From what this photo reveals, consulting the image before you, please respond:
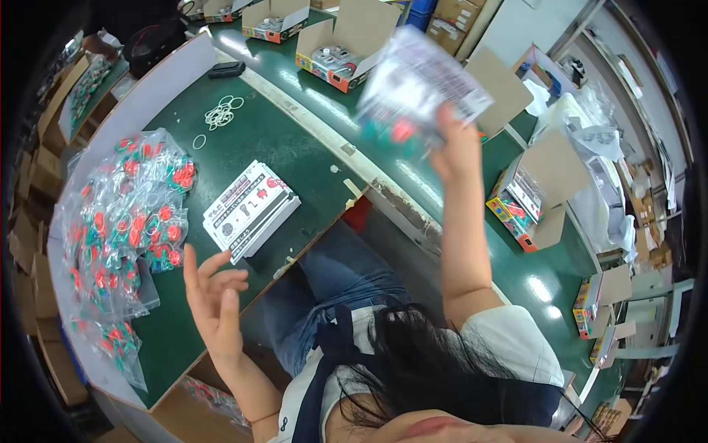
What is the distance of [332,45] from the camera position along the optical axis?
0.48 metres

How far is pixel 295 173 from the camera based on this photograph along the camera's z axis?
1.307 feet

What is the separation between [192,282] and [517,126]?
0.82 meters

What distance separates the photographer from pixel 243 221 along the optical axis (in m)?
0.31

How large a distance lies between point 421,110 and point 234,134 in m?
0.39

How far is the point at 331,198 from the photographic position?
0.39m

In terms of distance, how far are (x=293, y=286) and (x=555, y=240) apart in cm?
71.1

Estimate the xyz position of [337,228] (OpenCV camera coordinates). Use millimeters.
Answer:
(-42, 21, 603)

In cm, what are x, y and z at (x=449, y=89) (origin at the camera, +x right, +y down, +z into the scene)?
(10.2, -13.9, 19.8)

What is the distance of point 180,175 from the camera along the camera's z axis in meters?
0.36

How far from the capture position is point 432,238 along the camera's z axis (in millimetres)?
403

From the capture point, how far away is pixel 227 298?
7.61 inches

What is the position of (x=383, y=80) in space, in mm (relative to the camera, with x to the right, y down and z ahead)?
(27, -129, 180)

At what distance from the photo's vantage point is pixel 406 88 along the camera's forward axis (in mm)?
193

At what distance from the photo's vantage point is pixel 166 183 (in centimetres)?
33.6
